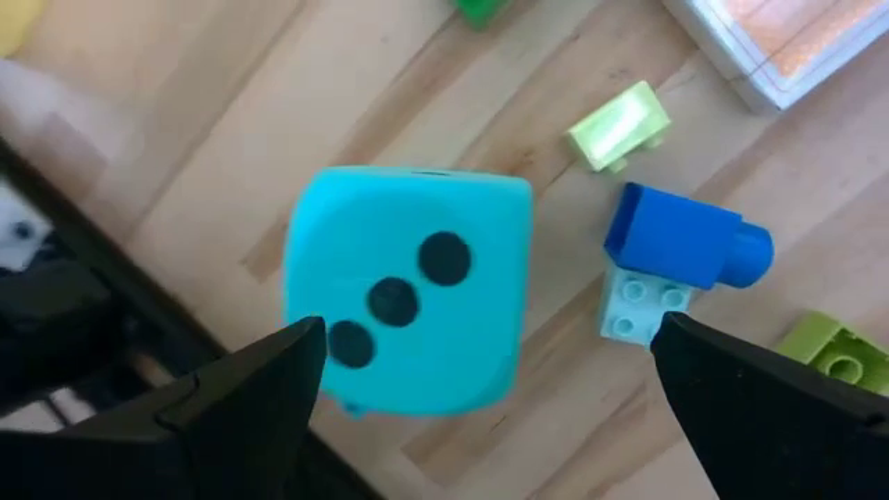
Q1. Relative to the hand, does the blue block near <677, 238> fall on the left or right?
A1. right

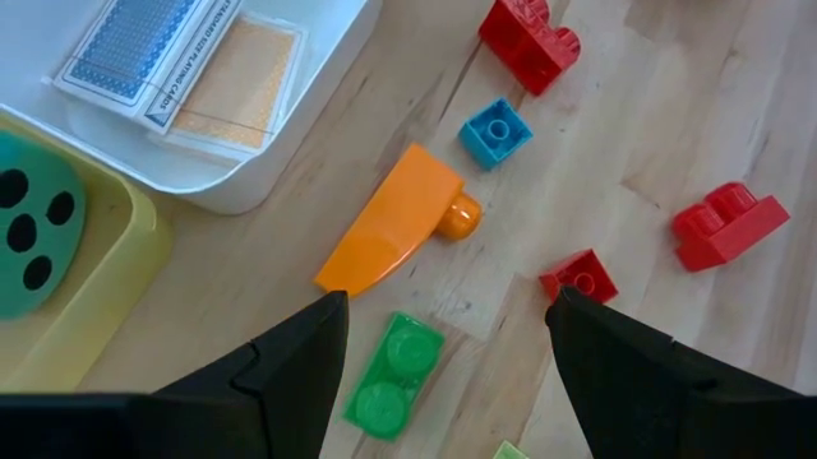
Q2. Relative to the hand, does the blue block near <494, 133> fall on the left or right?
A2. right

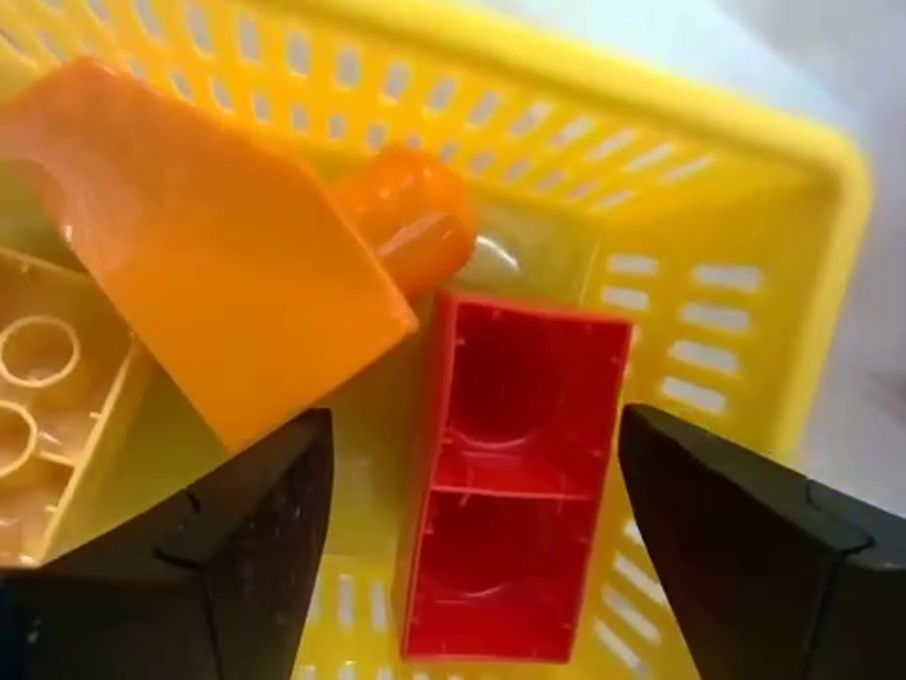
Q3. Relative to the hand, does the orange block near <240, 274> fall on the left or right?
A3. left

